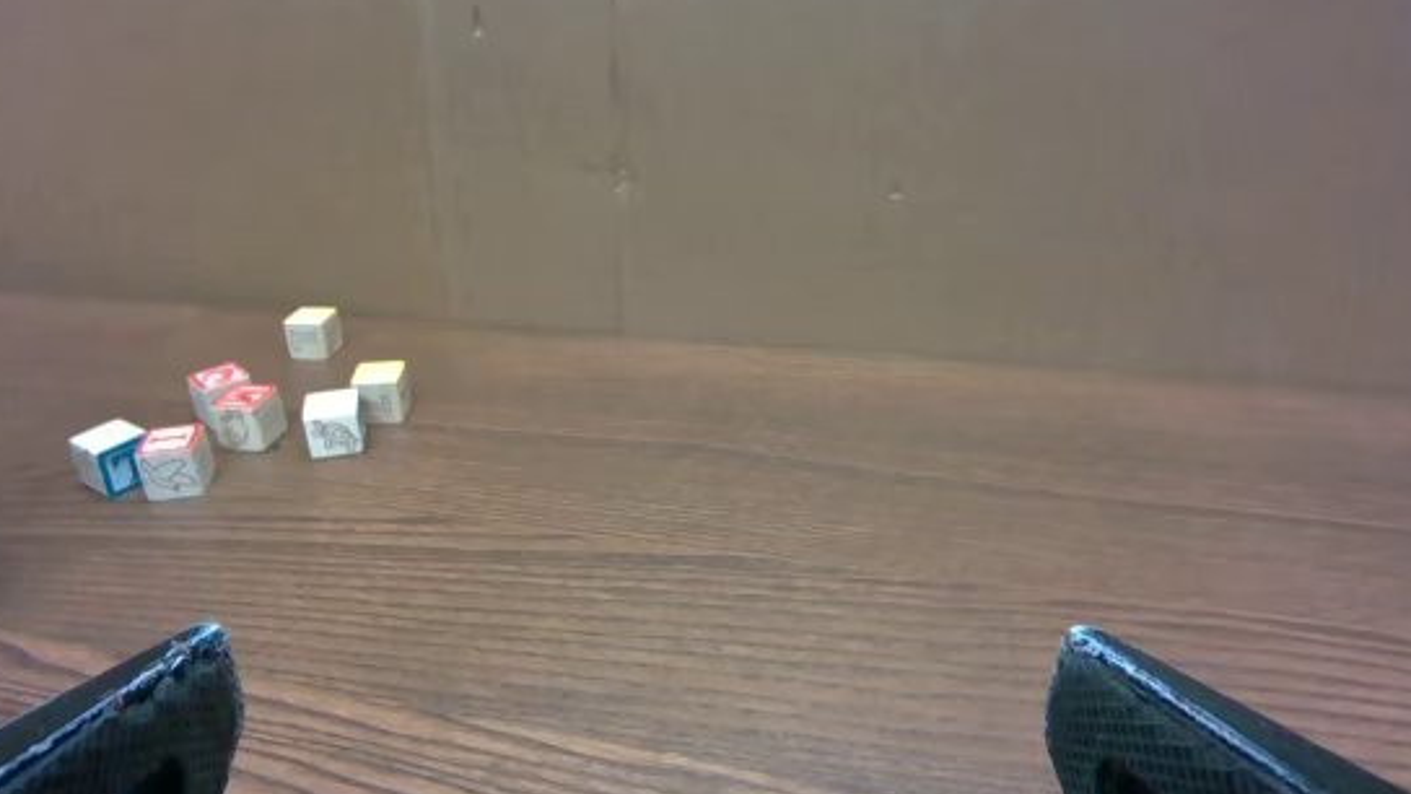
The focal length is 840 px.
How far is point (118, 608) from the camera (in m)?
0.38
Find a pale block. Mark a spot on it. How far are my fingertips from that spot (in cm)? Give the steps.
Where the fingertips would meet: pixel (636, 674), depth ≈ 9.5 cm
Pale block: pixel (175, 455), depth ≈ 45.4 cm
Forward = object depth - fingertip depth = 45.4 - 9.5 = 35.9 cm
Right of the fingertips ≈ -25.1 cm
Down from the fingertips ≈ 1.4 cm
Straight-line distance = sqrt(forward^2 + right^2 + down^2) = sqrt(35.9^2 + (-25.1)^2 + 1.4^2) = 43.8 cm
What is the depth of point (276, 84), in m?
0.65
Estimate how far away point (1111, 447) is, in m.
0.49
